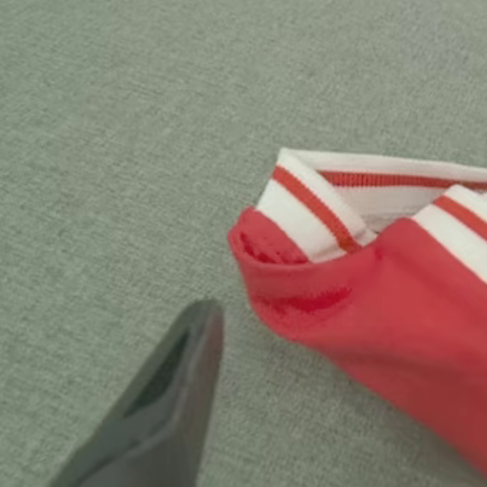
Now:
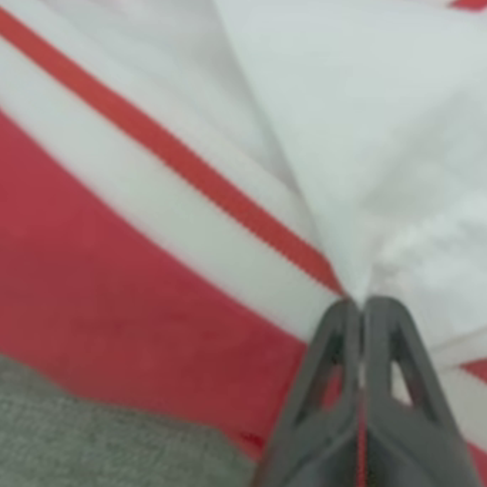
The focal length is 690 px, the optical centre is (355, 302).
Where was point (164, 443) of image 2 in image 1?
out of view
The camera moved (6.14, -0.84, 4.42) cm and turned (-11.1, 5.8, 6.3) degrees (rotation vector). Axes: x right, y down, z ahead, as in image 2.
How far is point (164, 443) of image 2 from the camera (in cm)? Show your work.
Match in image 1: out of view, so can't triangulate
Depth by eye ≈ 11.8 cm
